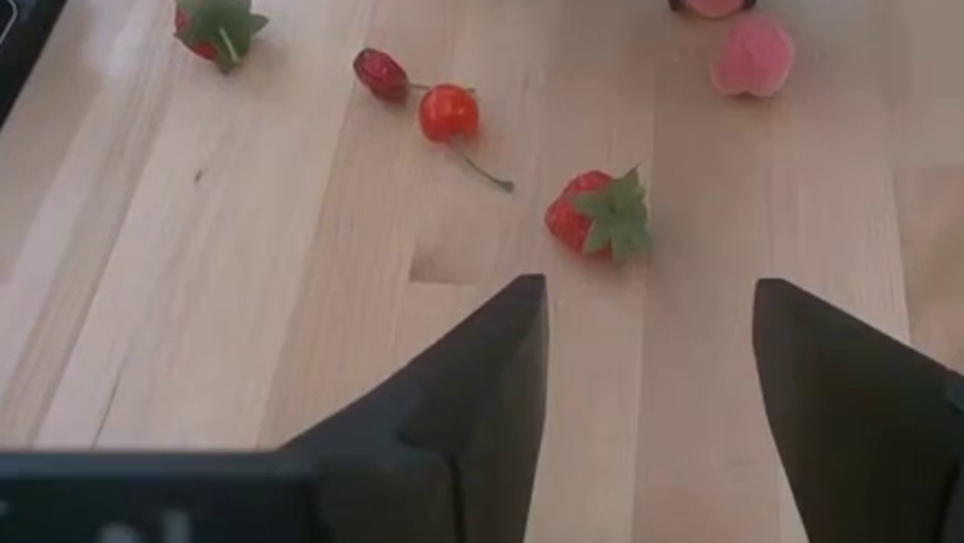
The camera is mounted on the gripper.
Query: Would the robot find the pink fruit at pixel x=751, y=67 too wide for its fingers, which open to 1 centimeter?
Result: Yes
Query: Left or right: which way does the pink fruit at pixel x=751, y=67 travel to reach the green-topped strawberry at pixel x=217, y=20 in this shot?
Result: left
